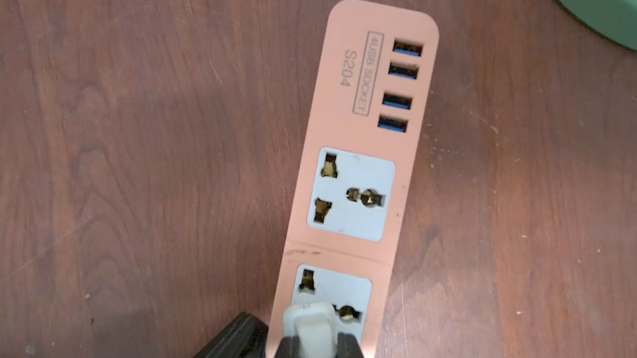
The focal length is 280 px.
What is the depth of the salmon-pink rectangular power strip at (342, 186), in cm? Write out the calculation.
Actual span ~ 4.5 cm
Edge pixels: (298, 178), (406, 199)
Apparent span = sqrt((406 - 298)**2 + (199 - 178)**2) = 110 px
Distance = focal length * actual span / apparent span = 280 * 4.5 / 110 = 11.5 cm
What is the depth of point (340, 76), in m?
0.119
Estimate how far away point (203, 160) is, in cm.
16.4
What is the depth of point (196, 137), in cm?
16.4
